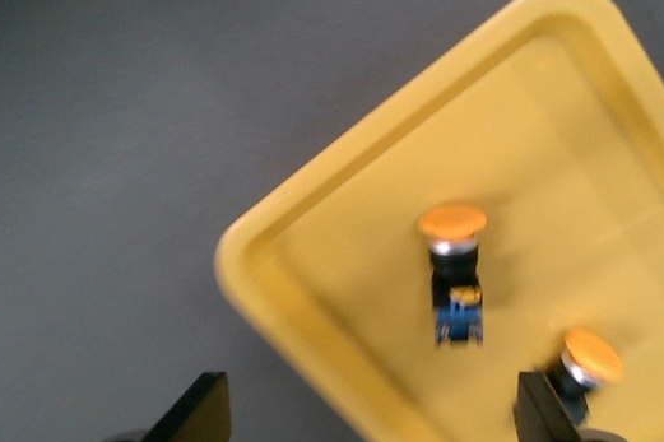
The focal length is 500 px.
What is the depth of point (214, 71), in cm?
28.9
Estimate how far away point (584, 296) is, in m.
0.32
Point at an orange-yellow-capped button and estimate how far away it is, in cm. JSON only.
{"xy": [453, 221], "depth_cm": 28.5}
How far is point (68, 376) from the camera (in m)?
0.37
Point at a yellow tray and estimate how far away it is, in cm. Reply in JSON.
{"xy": [547, 124], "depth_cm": 28.6}
